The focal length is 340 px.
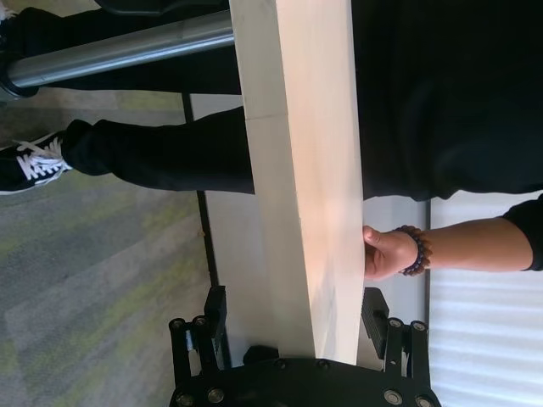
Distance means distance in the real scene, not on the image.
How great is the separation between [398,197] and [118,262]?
105.1 cm

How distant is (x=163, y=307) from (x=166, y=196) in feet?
1.456

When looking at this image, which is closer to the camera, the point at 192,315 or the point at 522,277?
the point at 522,277

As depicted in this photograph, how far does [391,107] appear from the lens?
0.485 metres

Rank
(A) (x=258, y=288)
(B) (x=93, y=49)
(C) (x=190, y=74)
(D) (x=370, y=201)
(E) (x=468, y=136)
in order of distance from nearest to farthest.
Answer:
(B) (x=93, y=49) → (E) (x=468, y=136) → (C) (x=190, y=74) → (D) (x=370, y=201) → (A) (x=258, y=288)

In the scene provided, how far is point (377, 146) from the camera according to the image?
527 millimetres

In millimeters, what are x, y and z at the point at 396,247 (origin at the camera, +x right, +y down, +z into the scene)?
(170, 57, 453)

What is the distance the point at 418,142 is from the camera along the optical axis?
1.609 feet

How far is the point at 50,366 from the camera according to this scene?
86.2cm

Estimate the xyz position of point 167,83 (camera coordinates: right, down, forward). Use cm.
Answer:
(-20.5, -24.1, 65.7)

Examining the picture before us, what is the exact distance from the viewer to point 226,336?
5.767 ft

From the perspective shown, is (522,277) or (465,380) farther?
(465,380)

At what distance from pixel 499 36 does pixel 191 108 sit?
4.306 feet

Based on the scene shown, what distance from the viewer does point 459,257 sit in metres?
0.477

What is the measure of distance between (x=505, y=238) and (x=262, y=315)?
1.330m

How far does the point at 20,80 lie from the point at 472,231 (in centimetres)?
60.5

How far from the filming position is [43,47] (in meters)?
0.664

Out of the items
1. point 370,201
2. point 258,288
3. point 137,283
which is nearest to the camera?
point 137,283

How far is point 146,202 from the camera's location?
1.242m

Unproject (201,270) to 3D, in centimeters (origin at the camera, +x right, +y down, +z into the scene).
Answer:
(-33.5, 31.0, 160.4)

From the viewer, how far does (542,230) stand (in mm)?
478

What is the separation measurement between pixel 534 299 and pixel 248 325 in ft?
4.015

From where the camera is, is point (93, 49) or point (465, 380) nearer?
point (93, 49)
